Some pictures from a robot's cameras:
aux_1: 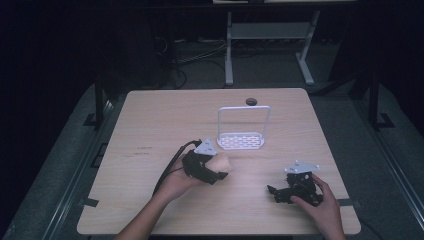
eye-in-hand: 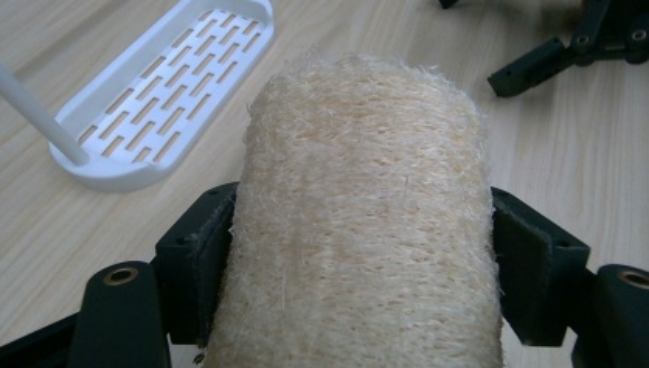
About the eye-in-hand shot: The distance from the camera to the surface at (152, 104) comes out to 201 mm.
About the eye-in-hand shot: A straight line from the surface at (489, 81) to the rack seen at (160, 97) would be 200 mm long.
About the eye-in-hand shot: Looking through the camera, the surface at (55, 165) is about 178 mm away.
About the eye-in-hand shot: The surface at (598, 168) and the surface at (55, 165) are 305 mm apart.
